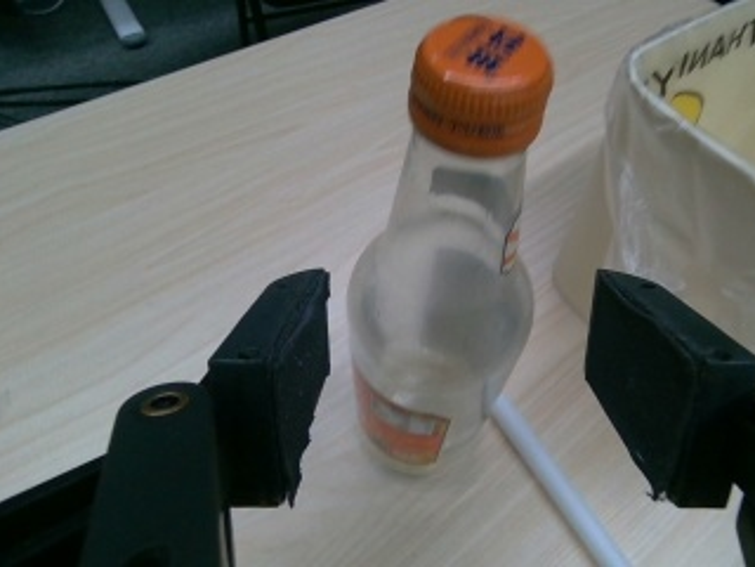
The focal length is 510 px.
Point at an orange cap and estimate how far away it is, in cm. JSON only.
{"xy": [482, 76], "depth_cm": 9.4}
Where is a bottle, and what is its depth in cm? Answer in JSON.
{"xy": [440, 287], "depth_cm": 14.1}
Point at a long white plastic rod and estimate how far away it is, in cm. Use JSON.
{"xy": [586, 525], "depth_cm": 24.3}
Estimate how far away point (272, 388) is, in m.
0.071
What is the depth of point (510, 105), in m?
0.095
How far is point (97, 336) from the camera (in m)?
0.285
